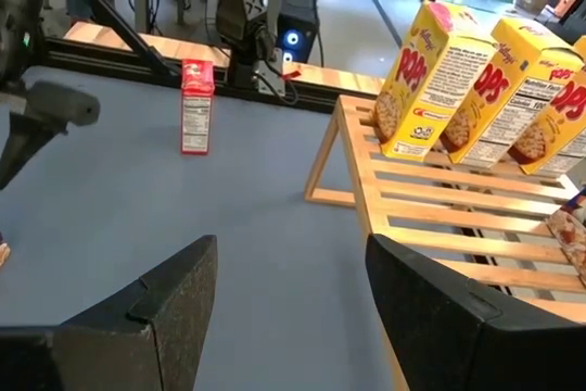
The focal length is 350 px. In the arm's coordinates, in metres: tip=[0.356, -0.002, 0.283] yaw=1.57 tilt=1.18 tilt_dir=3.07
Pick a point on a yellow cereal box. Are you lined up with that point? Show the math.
Yellow cereal box: at (533, 66)
Where the gripper would land if lowered straight down: below the picture
Offset right in the picture ≈ 0.206 m
Offset up in the picture ≈ 0.207 m
Picture right, in the arm's axes = (cos(yaw), sin(yaw)) = (cos(1.57), sin(1.57)) = (0.001, 1.000)
Picture up, in the arm's axes = (-sin(yaw), cos(yaw)) = (-1.000, 0.001)
Move = offset right × picture right + offset up × picture up = 0.206 × (0.001, 1.000) + 0.207 × (-1.000, 0.001) = (-0.207, 0.206) m
Goal = tip + move = (0.356, -0.002) + (-0.207, 0.206) = (0.149, 0.204) m
Distance to move = √((-0.207)² + 0.206²) = 0.292 m
Lined up (within 0.02 m)? 0.292 ≥ 0.02, so no
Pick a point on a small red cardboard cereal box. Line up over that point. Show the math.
Small red cardboard cereal box: at (198, 70)
Where the gripper would land if lowered straight down: below the picture
Offset right in the picture ≈ -0.081 m
Offset up in the picture ≈ 0.397 m
Picture right, in the arm's axes = (cos(yaw), sin(yaw)) = (cos(1.57), sin(1.57)) = (0.001, 1.000)
Picture up, in the arm's axes = (-sin(yaw), cos(yaw)) = (-1.000, 0.001)
Move = offset right × picture right + offset up × picture up = -0.081 × (0.001, 1.000) + 0.397 × (-1.000, 0.001) = (-0.397, -0.081) m
Goal = tip + move = (0.356, -0.002) + (-0.397, -0.081) = (-0.041, -0.083) m
Distance to move = √((-0.397)² + (-0.081)²) = 0.405 m
Lined up to begin with (within 0.02 m)? 0.405 ≥ 0.02, so no
